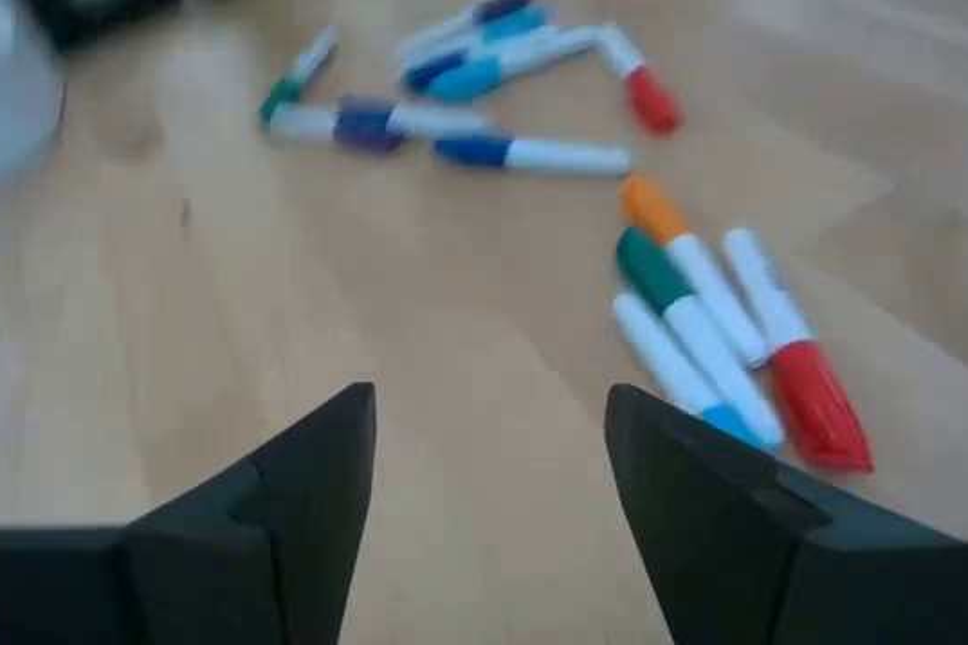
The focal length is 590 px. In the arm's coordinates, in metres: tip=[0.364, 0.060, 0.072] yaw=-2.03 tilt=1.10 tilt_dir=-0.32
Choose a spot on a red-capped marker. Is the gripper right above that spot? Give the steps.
Red-capped marker: pixel (826, 431)
Going straight down, the gripper lands at: (547, 553)
Gap right in the picture ≈ 0.078 m
Gap up in the picture ≈ 0.022 m
Picture right, in the arm's axes = (cos(yaw), sin(yaw)) = (cos(-2.03), sin(-2.03)) = (-0.443, -0.896)
Picture up, in the arm's axes = (-sin(yaw), cos(yaw)) = (0.896, -0.443)
Move = gap right × picture right + gap up × picture up = 0.078 × (-0.443, -0.896) + 0.022 × (0.896, -0.443) = (-0.015, -0.080) m
Goal = tip + move = (0.364, 0.060) + (-0.015, -0.080) = (0.349, -0.020) m
Length of the move = √((-0.015)² + (-0.080)²) = 0.081 m
Lined up (within 0.02 m)? 0.081 ≥ 0.02, so no
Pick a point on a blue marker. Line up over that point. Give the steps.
Blue marker: pixel (482, 150)
Going straight down, the gripper lands at: (547, 553)
Gap right in the picture ≈ -0.006 m
Gap up in the picture ≈ 0.169 m
Picture right, in the arm's axes = (cos(yaw), sin(yaw)) = (cos(-2.03), sin(-2.03)) = (-0.443, -0.896)
Picture up, in the arm's axes = (-sin(yaw), cos(yaw)) = (0.896, -0.443)
Move = gap right × picture right + gap up × picture up = -0.006 × (-0.443, -0.896) + 0.169 × (0.896, -0.443) = (0.154, -0.069) m
Goal = tip + move = (0.364, 0.060) + (0.154, -0.069) = (0.518, -0.009) m
Length of the move = √(0.154² + (-0.069)²) = 0.169 m
Lined up before moving (within 0.02 m)? 0.169 ≥ 0.02, so no
